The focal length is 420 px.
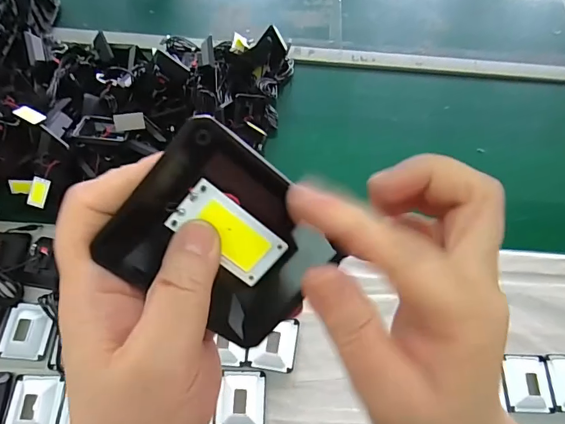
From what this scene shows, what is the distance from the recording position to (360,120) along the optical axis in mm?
922

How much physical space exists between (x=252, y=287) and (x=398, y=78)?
85.2 centimetres

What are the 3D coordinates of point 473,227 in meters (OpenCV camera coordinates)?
(0.072, 0.006, 0.158)

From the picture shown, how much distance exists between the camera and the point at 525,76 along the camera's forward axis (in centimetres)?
88.6

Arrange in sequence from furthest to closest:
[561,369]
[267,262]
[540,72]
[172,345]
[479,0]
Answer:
1. [479,0]
2. [540,72]
3. [561,369]
4. [267,262]
5. [172,345]

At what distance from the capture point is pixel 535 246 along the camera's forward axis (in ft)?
5.823

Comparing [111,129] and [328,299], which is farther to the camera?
[111,129]

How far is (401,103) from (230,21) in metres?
0.412

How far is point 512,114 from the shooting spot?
35.37 inches

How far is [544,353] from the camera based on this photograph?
634mm

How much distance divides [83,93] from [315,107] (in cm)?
45.3

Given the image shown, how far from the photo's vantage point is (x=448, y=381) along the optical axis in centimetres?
14.4

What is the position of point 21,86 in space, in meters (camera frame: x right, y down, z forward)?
(-0.450, -0.216, 0.739)

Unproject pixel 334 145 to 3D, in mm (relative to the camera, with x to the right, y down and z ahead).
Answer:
(113, -143, 922)

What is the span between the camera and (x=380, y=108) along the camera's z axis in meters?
0.918

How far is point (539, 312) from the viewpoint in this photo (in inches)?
25.94

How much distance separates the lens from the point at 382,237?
0.451 ft

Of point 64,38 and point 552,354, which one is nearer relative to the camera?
point 552,354

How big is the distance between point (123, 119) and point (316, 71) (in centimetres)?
42.7

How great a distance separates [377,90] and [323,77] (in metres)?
0.120

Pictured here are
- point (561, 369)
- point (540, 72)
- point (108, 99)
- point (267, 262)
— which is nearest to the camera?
point (267, 262)

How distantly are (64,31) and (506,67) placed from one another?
3.028 feet
